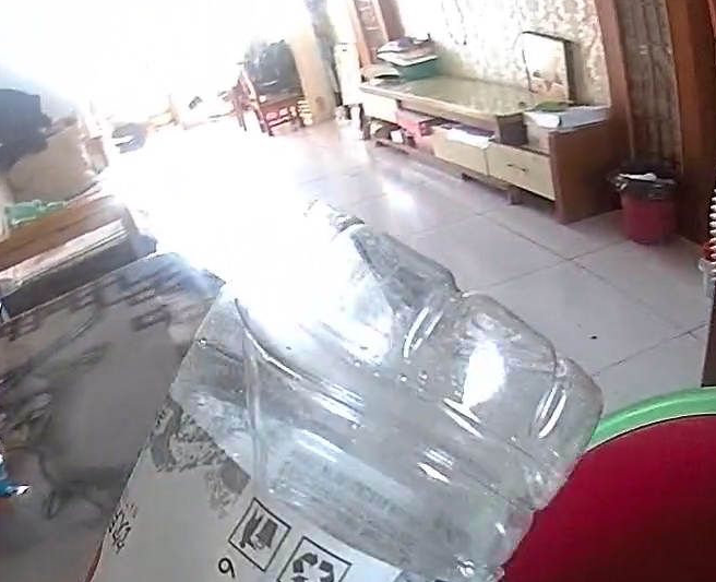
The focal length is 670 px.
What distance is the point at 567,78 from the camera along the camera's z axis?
108.84 inches

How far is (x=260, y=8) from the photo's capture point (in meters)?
5.031

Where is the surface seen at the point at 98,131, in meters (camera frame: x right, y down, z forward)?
(-1.491, -1.034, 3.808)

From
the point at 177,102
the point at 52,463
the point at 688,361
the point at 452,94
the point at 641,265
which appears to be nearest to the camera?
the point at 52,463

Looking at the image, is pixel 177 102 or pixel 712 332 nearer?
pixel 712 332

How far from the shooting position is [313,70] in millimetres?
4999

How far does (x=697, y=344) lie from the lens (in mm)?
1753

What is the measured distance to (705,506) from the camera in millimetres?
330

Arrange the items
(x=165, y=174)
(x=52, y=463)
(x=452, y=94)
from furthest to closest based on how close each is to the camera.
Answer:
(x=165, y=174), (x=452, y=94), (x=52, y=463)

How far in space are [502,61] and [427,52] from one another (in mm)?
646

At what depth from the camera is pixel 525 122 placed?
2.756 meters

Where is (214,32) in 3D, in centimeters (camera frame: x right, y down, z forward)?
(-100.0, -208.3, 495.0)

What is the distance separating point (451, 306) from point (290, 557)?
0.135 feet

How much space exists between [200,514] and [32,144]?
3.651m

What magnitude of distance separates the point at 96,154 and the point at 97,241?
1.685m

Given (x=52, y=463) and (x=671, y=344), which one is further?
(x=671, y=344)

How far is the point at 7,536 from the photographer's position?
400 mm

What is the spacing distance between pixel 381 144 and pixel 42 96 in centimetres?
201.1

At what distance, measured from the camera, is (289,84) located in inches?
199.07

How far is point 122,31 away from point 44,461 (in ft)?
15.792

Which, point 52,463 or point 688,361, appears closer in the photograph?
point 52,463

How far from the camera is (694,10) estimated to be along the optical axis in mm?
1924

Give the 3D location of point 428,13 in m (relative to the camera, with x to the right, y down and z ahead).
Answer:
(0.457, -1.621, 3.659)
